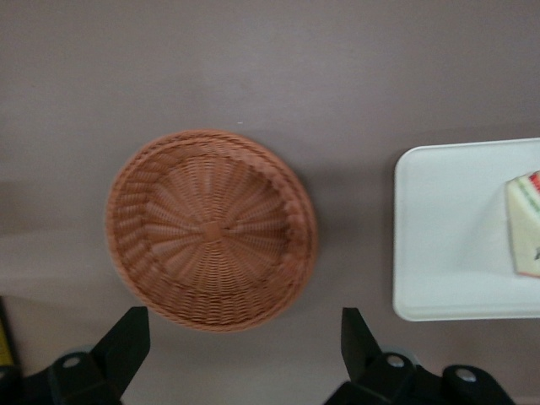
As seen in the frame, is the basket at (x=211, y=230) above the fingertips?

Yes.

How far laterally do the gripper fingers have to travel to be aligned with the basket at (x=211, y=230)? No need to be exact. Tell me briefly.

8 centimeters to the left or so.

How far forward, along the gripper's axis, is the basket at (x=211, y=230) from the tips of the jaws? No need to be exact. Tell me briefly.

Around 32 centimeters forward.

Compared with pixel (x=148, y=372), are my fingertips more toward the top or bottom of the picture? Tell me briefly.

The fingertips are nearer the top of the picture than pixel (x=148, y=372).

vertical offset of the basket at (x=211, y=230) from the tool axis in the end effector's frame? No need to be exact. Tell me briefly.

You'd move 4 centimeters down.

